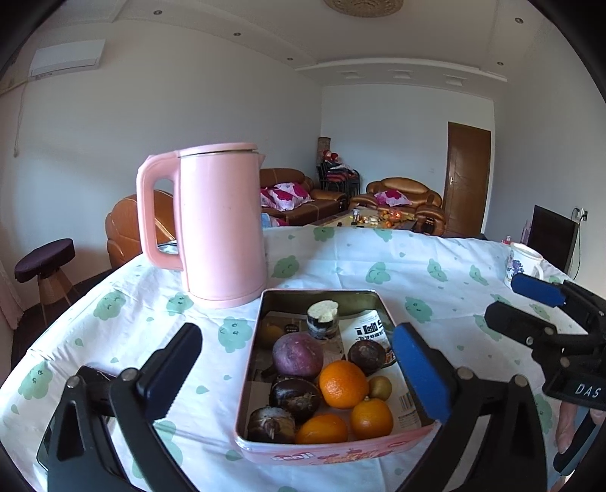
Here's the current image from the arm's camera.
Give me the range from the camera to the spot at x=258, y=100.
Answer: 2.8 metres.
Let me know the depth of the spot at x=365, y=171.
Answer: 4.2 metres.
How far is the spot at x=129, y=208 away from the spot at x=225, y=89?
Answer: 2.2 metres.
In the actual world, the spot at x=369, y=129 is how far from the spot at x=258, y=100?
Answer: 2.3 metres.
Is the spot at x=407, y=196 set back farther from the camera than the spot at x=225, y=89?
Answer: Yes.
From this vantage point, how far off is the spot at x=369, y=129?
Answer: 3.9 metres.
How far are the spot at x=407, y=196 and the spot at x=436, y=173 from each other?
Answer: 0.9 metres.
